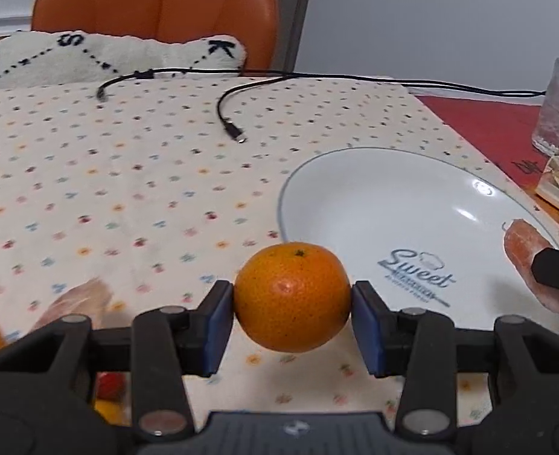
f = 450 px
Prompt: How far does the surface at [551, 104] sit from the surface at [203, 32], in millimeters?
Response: Roughly 612 mm in a straight line.

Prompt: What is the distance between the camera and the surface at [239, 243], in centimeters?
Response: 29.2 cm.

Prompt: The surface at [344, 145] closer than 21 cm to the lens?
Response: no

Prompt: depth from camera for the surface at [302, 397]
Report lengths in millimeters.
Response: Roughly 212 mm.

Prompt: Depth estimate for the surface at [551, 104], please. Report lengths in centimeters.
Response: Around 49.8 cm.

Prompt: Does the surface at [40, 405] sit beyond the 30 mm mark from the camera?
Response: yes

